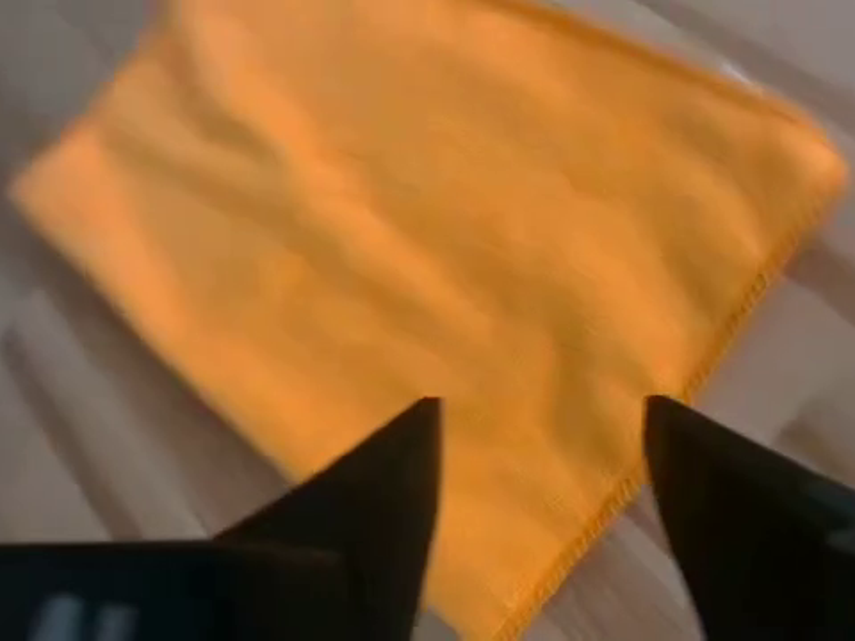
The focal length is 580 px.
fingertips to the orange cloth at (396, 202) along approach axis (inches)	5.1
Vertical end effector aim correction toward the orange cloth (wrist cam)	up
the orange cloth left-right relation to gripper	left
